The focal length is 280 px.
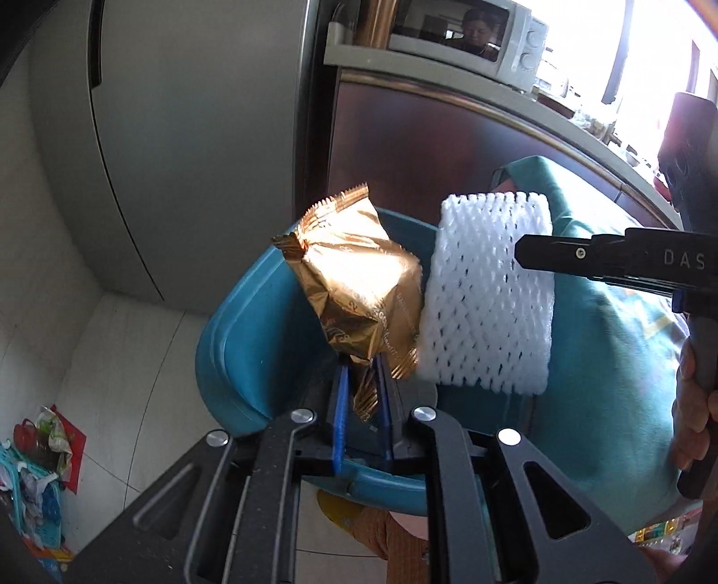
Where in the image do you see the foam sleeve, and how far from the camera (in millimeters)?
[488,292], 140 millimeters

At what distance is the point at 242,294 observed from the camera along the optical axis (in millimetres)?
160

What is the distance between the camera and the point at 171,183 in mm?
454

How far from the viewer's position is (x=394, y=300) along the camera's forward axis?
0.424 ft

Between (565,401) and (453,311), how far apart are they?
0.088m

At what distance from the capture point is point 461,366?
0.140 meters

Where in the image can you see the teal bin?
[251,332]

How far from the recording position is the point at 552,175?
27.6 cm

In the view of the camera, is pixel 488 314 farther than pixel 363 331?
Yes

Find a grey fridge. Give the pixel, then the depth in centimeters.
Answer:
(188, 134), 37.6 centimeters

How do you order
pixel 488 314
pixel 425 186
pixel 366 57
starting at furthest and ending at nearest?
pixel 425 186
pixel 366 57
pixel 488 314

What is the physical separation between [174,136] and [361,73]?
0.366 meters

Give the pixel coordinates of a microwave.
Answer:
(466, 40)

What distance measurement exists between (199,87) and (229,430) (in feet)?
1.641

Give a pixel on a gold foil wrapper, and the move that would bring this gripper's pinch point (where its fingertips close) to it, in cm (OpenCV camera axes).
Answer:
(359,292), offset (0.0, -3.4, -1.5)

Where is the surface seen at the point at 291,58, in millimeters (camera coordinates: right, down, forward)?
(-103, -344, 289)

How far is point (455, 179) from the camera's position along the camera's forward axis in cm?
52.2

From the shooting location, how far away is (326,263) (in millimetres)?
112

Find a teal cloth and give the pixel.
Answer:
(605, 341)

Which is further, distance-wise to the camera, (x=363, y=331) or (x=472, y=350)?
(x=472, y=350)

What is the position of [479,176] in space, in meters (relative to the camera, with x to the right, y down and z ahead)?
(0.247, -0.240, 0.507)

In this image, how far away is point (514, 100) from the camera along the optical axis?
36.4 cm

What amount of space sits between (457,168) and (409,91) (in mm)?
187
